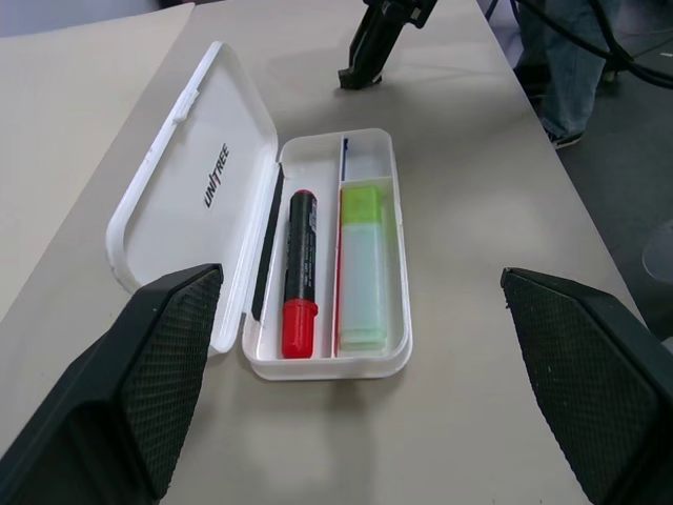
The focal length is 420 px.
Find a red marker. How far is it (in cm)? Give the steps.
Location: (300, 268)
Edges: (285, 274), (314, 275)
Span in the image = √((314 - 285)² + (275 - 274)²) = 29 px
Physical span ≈ 1.7 cm
Depth = focal length × physical span / span in the image = 420 × 1.7 / 29 = 24.6 cm
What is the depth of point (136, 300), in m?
0.074
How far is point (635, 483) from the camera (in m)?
0.061
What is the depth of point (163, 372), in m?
0.069
